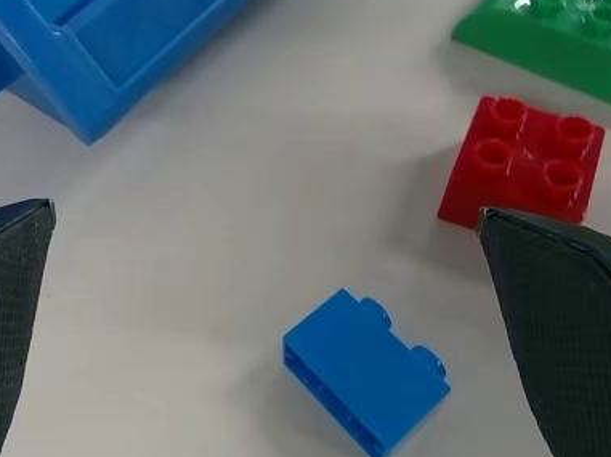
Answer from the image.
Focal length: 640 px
Query: When the red square brick at (525, 164) and the blue brick at (366, 372) are slid together sideways, which edge of the red square brick at (525, 164) makes contact, left or right?
(A) right
(B) left
Result: (B) left
Query: Stitching this image onto the right end of a panorama, would the red square brick at (525, 164) sit nearer the stitch line than the far edge?
(A) yes
(B) no
Result: (B) no
